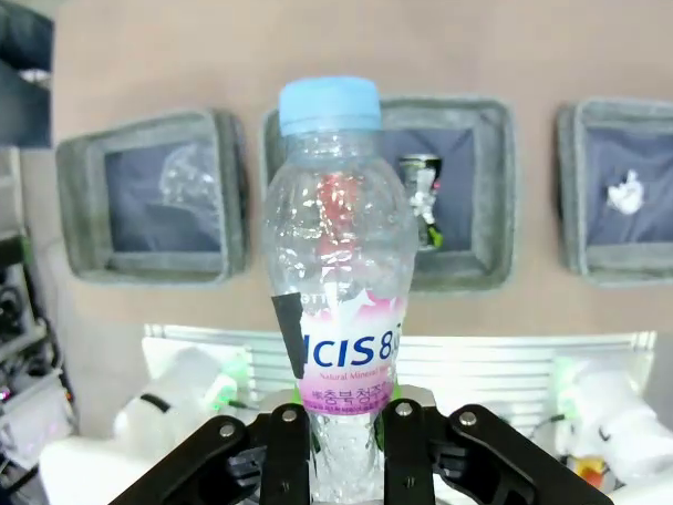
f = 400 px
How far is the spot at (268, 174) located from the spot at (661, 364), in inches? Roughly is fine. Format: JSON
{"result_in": 75}
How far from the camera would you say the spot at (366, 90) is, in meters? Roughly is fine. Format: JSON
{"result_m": 0.10}
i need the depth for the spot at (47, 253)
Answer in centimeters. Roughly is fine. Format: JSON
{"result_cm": 174}
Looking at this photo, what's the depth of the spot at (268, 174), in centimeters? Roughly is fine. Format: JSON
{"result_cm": 46}
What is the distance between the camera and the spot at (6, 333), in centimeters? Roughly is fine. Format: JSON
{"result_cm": 158}
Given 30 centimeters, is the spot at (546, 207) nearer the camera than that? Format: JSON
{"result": false}
